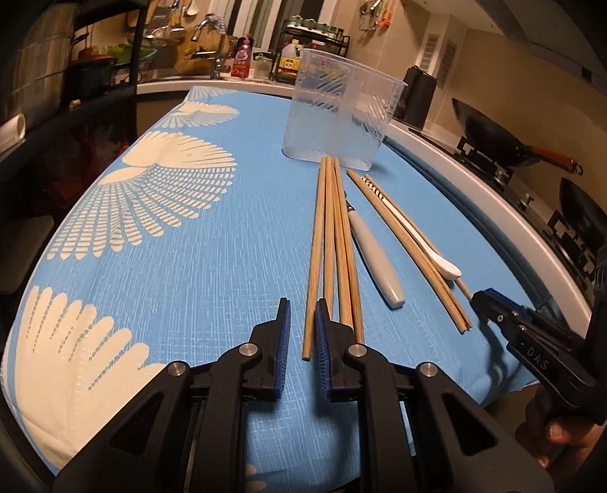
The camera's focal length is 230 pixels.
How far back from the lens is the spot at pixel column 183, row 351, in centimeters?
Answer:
~9.3 cm.
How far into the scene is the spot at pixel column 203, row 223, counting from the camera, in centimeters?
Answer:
~16.5 cm.
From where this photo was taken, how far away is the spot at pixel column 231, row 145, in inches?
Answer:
~11.4 in.
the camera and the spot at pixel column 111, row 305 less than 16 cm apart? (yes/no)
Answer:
Yes.
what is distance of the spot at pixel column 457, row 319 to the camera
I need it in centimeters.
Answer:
~14.5 cm.
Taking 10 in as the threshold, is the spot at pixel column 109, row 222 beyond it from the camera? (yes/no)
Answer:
No.
